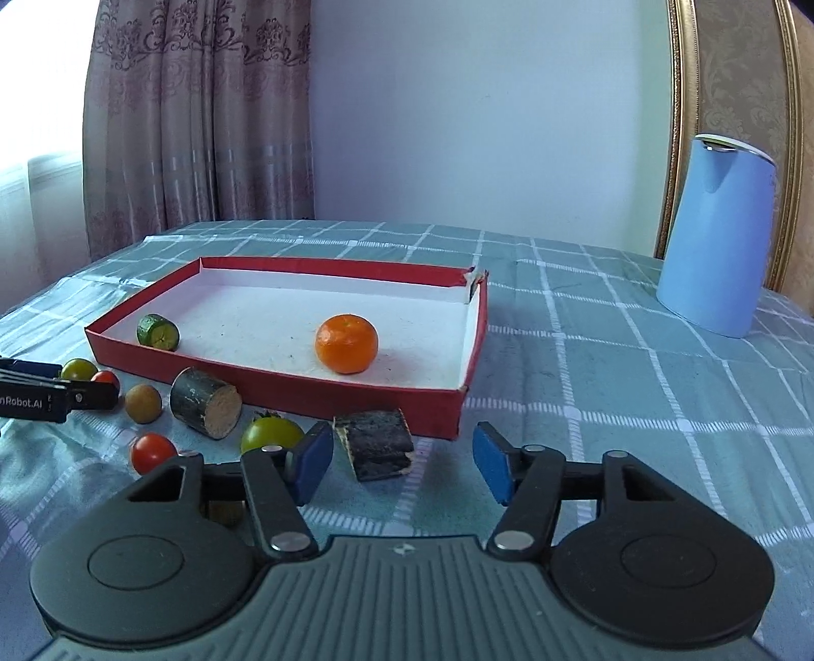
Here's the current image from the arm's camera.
Q1. Of the blue kettle and the orange at (346, 342), how many sit further right in the photo than the orange at (346, 342): one or none?
A1. one

Q2. Tapping the blue kettle on its right edge sends it which way, toward the centre or away from the centre of the image?
A2. toward the centre

Q3. In pixel coordinates where y counts downward from the top row, which of the green tomato at (269, 430) or the blue kettle has the larger y value?
A3. the green tomato

Q4. If the arm drove the camera straight at either of the green tomato at (269, 430) or the orange at (346, 342) at the same speed, which would leave more time to stop before impact?
A4. the orange

Q5. The green tomato at (269, 430) should sit in the middle of the final image. Adding canvas is not allowed, only trimming: which side, left or right?
A5. right

